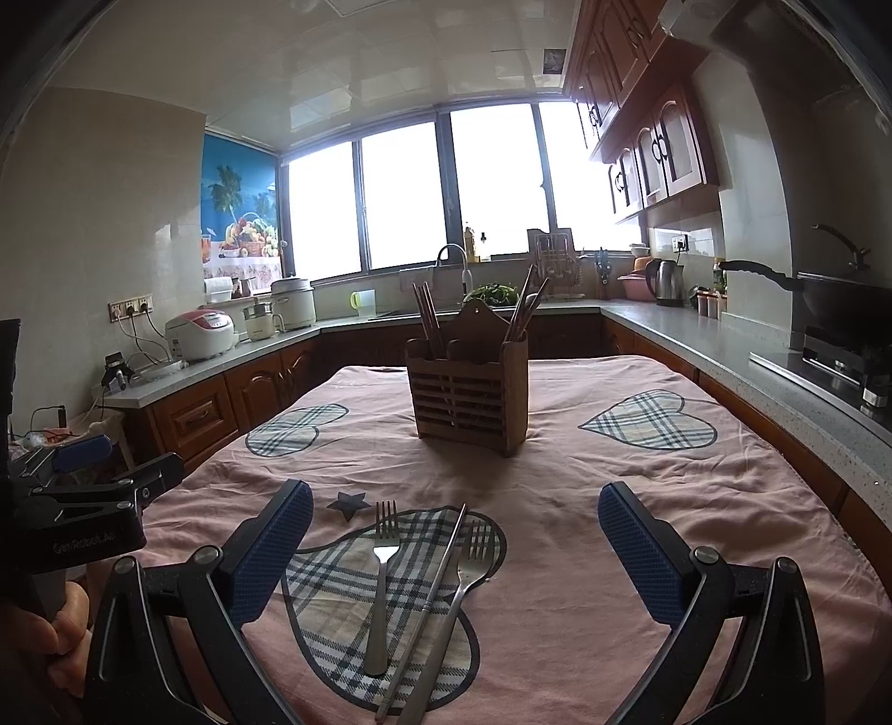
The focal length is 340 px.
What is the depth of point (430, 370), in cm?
44.2
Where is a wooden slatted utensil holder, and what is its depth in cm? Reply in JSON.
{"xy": [468, 404], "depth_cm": 42.4}
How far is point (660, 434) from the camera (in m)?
0.389
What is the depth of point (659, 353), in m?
0.798
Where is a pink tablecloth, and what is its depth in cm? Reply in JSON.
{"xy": [696, 502], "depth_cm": 24.3}
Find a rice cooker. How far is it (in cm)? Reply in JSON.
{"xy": [201, 334], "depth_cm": 113.9}
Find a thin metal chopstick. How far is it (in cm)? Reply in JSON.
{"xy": [431, 595], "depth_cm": 21.8}
